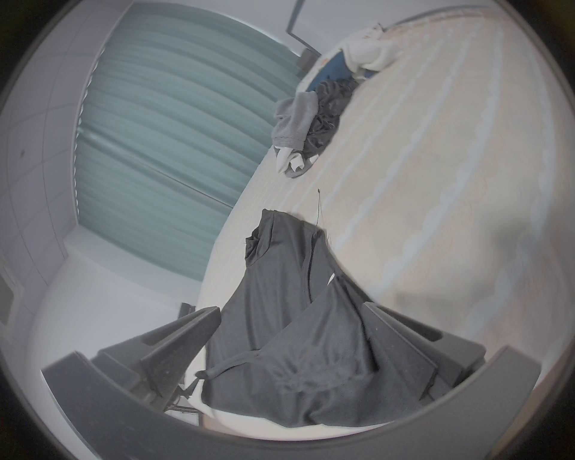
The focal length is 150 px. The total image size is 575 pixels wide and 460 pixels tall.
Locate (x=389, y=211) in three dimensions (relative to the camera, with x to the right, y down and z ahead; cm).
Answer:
(10.8, -2.0, 14.5)

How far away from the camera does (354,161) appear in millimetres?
225

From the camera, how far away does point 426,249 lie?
0.100 metres

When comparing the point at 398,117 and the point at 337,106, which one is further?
the point at 337,106

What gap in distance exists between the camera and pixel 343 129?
295 mm

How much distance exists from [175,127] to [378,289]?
184.9 cm

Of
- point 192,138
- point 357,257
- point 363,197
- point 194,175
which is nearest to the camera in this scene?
point 357,257

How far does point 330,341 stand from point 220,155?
167.5cm

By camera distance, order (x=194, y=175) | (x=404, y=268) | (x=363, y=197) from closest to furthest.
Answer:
1. (x=404, y=268)
2. (x=363, y=197)
3. (x=194, y=175)

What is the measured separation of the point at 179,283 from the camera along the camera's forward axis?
215.5 centimetres

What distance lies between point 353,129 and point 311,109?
0.377 feet

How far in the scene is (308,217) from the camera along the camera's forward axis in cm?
27.0

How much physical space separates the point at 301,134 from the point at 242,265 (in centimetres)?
39.0

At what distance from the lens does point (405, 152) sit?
14.7 cm

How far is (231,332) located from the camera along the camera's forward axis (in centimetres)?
33.6

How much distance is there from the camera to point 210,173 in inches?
58.04

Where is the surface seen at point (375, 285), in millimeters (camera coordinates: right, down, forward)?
(82, 51, 127)

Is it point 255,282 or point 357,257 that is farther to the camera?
point 255,282

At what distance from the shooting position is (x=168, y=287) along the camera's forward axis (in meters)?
2.003

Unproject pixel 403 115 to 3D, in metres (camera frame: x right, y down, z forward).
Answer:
(0.173, -0.170, 0.163)

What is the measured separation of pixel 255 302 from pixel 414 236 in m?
0.291

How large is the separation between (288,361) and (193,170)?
1767mm

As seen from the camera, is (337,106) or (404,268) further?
(337,106)
